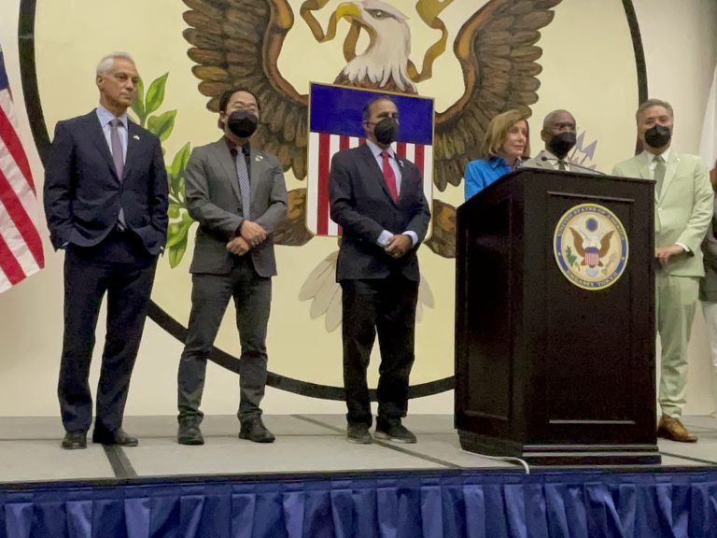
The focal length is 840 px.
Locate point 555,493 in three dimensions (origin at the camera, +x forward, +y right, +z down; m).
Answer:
(2.72, 0.64, 0.73)

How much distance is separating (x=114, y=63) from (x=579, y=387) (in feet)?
6.63

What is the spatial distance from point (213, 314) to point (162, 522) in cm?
105

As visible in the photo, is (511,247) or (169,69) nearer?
(511,247)

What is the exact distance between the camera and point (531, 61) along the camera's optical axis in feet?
17.6

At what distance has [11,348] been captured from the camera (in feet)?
14.0

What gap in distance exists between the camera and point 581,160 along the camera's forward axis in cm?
546

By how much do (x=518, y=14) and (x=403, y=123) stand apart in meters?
1.10

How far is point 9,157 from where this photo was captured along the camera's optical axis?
4.03 metres

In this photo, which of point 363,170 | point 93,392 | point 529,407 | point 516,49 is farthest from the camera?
point 516,49

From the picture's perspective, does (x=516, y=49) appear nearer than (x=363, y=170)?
No

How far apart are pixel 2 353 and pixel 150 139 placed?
5.69ft

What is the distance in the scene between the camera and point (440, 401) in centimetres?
506

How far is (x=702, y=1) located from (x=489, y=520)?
4.62 meters

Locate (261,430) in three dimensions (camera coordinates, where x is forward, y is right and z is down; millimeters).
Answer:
(3325, -385, 641)

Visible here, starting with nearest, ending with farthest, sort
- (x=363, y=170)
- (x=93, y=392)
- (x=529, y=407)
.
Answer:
1. (x=529, y=407)
2. (x=363, y=170)
3. (x=93, y=392)

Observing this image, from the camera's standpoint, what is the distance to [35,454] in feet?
9.30

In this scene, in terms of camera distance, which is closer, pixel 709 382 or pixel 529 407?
pixel 529 407

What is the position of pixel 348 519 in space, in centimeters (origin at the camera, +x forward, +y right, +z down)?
(254, -3, 76)

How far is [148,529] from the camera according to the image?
2.37 meters

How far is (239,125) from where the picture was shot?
10.9ft

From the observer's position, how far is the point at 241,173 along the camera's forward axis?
11.2 feet

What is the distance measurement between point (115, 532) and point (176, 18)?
3127 mm
